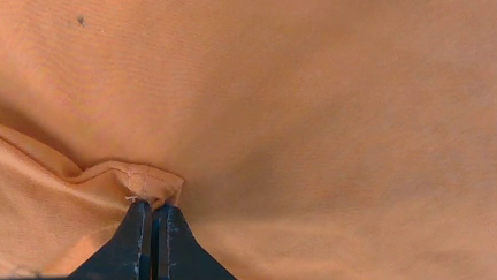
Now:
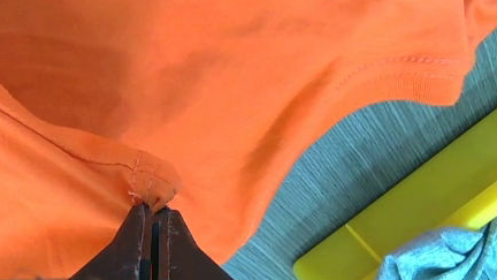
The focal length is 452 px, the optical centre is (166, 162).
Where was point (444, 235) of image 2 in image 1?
out of view
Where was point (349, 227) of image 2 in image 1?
out of view
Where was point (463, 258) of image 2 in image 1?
out of view
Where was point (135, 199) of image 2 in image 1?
moved
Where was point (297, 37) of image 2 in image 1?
out of view
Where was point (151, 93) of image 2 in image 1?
out of view
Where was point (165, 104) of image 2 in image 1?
out of view
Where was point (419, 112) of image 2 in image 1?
out of view
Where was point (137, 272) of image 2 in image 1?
on the gripper
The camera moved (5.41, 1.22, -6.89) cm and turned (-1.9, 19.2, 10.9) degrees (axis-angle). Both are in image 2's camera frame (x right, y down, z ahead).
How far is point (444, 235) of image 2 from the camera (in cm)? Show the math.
Match in image 1: out of view, so can't triangulate
Estimated depth ≈ 24.5 cm
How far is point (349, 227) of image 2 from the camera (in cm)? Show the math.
Match in image 1: out of view, so can't triangulate
Estimated depth ≈ 30.3 cm
